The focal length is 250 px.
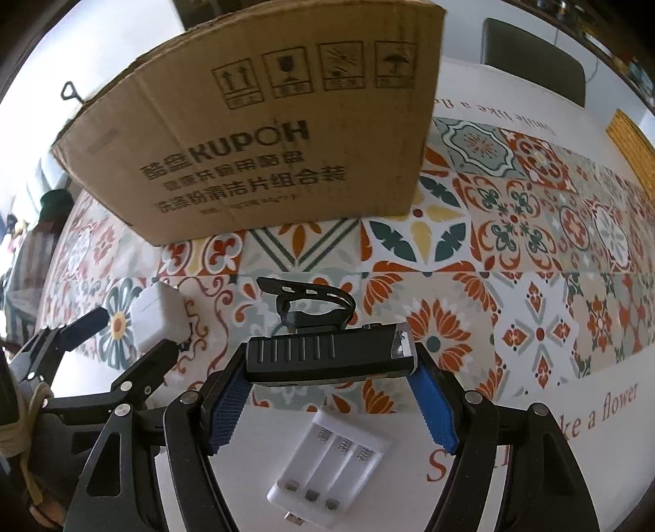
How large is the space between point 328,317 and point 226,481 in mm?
144

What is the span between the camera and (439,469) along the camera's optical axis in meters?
0.116

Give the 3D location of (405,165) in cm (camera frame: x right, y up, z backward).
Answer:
(4.2, 6.6, -12.8)

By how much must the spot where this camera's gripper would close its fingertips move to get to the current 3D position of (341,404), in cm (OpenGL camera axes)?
(0.5, -3.8, -1.1)

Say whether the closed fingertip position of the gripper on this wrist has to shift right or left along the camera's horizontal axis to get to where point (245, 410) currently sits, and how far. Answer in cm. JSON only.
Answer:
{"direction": "left", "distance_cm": 5.8}

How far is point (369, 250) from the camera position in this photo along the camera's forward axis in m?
0.175

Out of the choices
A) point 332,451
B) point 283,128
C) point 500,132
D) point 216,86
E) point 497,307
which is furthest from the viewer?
point 500,132

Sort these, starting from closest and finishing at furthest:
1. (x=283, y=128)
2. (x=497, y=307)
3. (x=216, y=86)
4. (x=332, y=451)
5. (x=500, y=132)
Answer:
(x=216, y=86) → (x=283, y=128) → (x=332, y=451) → (x=497, y=307) → (x=500, y=132)

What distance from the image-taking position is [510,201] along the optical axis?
179 millimetres

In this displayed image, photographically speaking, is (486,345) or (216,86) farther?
(486,345)

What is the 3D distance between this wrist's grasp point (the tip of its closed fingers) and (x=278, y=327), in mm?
49

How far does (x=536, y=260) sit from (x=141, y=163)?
0.290 m

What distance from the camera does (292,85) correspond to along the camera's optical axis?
0.080m

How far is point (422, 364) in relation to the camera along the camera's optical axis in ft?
0.309

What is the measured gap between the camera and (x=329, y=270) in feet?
0.568

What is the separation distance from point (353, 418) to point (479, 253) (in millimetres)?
145

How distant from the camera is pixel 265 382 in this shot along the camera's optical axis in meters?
0.099

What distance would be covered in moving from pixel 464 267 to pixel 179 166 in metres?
0.197

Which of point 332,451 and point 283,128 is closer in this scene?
point 283,128

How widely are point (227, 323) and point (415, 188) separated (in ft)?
0.518

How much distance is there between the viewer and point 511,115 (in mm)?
232

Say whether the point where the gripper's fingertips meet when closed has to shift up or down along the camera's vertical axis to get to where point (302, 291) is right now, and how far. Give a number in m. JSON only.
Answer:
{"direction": "up", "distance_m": 0.032}

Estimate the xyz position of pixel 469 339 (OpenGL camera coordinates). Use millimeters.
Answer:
(90, -38, -144)

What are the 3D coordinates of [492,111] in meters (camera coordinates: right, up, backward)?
(0.223, 0.236, -0.235)

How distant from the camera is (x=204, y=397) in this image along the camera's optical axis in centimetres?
7.4

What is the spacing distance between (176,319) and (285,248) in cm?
9.6
